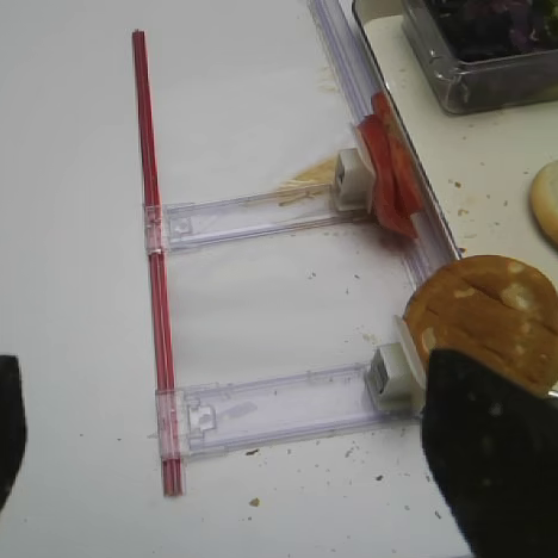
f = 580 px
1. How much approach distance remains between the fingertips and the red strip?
19.7 cm
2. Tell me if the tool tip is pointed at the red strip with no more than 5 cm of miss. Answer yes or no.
no
